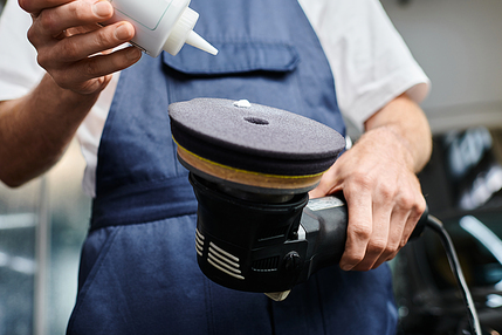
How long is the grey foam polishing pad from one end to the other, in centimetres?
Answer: 14.1
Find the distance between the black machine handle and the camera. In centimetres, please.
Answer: 53.7
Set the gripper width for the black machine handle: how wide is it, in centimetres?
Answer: 7.1
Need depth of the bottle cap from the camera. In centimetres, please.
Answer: 49.4
